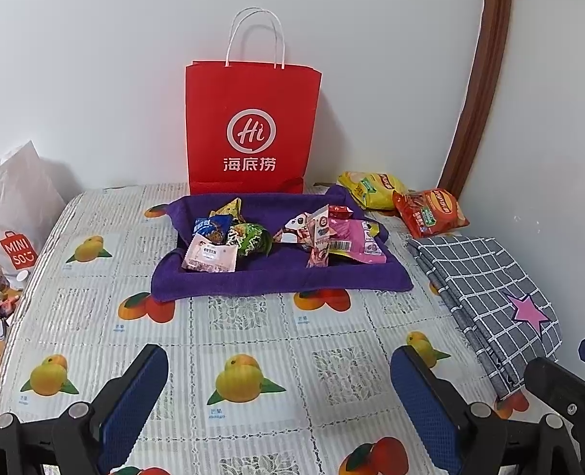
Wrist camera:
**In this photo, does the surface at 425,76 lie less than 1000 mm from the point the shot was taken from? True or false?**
true

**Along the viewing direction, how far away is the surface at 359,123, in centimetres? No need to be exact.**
Somewhere near 65 cm.

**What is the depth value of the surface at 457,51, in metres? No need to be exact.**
Its depth is about 0.56 m.

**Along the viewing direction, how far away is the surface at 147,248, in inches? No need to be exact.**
Roughly 18 in.

